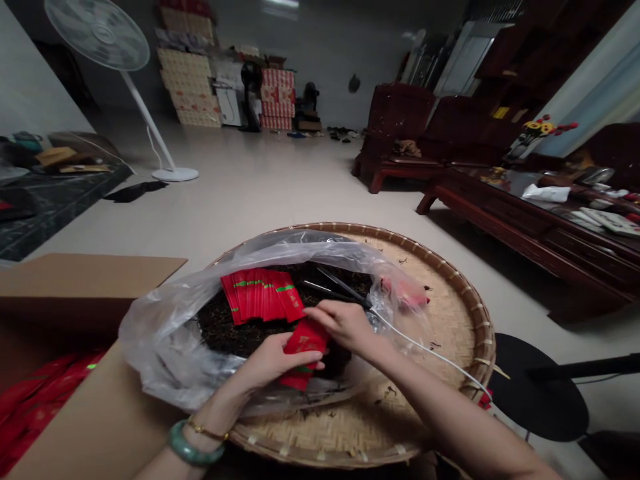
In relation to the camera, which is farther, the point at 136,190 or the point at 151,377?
the point at 136,190

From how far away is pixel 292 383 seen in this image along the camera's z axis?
1.014 ft

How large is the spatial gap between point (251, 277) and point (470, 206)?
150.2cm

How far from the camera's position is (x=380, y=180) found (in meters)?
1.93

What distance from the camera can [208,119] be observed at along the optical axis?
3487 mm

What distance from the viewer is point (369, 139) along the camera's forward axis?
2.05m

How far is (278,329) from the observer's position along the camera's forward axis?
1.354 ft

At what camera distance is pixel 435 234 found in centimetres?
147.8

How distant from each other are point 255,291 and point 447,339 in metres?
0.45

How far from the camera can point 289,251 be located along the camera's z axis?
1.344ft

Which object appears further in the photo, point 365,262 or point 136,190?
point 136,190

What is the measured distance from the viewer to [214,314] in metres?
0.40

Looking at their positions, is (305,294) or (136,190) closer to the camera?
(305,294)

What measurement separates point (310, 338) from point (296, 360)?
0.04 meters

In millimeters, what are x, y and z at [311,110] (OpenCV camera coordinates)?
(-167, -3645, 4444)

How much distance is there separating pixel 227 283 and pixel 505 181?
136.86 inches

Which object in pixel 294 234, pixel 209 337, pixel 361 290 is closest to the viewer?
pixel 209 337

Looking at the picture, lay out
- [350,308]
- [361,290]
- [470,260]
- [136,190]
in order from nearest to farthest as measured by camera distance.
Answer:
[350,308] < [361,290] < [470,260] < [136,190]

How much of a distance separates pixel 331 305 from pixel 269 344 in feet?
0.40

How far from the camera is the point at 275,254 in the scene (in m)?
0.40

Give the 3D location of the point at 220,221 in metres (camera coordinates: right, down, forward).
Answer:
(-0.638, -0.159, 1.395)

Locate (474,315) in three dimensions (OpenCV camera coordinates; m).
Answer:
(0.367, 0.239, 0.466)

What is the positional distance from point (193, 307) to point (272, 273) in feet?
0.52
